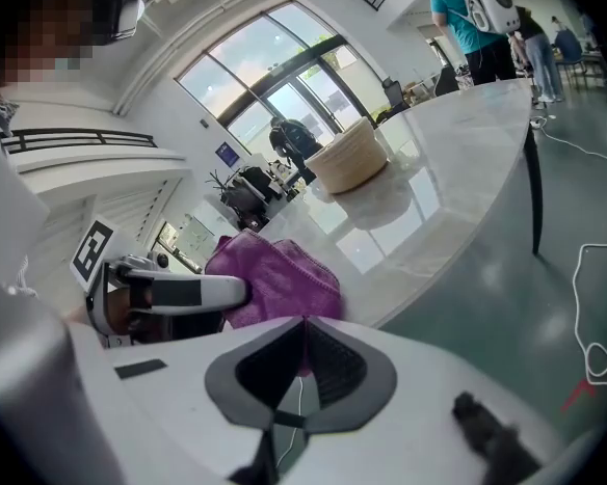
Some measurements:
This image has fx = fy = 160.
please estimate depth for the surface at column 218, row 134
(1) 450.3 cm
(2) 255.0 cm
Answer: (2)
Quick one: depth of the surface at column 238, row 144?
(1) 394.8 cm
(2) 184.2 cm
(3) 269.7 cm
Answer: (3)
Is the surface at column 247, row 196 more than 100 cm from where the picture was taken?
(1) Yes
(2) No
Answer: (1)
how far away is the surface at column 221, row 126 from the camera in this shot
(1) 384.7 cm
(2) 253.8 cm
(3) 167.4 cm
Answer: (2)
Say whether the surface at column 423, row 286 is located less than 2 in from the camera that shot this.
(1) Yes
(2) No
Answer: (2)
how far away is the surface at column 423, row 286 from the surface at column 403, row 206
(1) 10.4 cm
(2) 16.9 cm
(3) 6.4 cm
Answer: (1)
